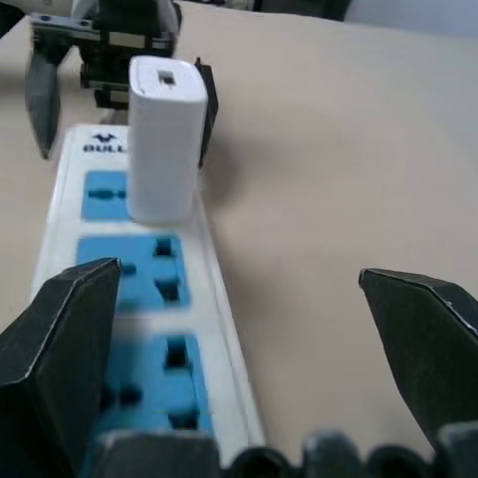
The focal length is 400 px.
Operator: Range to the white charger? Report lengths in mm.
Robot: 127
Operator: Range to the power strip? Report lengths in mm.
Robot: 109
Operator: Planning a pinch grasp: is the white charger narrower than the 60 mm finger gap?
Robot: Yes
